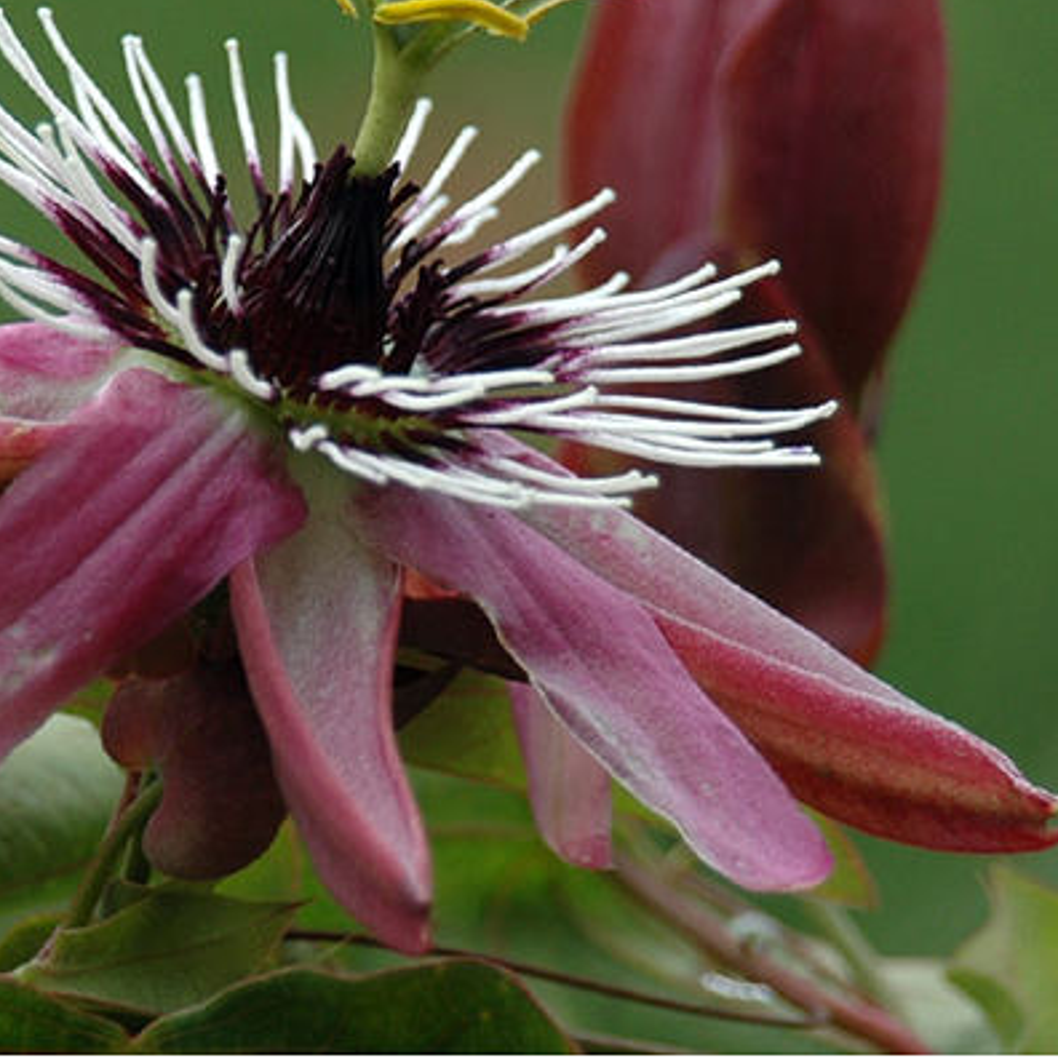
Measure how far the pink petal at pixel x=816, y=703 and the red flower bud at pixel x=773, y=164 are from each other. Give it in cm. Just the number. 7.3
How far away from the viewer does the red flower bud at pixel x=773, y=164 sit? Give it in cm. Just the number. 26.1
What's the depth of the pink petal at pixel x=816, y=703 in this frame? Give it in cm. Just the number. 19.5
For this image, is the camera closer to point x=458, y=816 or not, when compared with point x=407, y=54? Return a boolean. false
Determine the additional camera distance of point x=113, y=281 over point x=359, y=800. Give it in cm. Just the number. 3.0
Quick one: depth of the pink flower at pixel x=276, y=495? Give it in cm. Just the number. 19.5
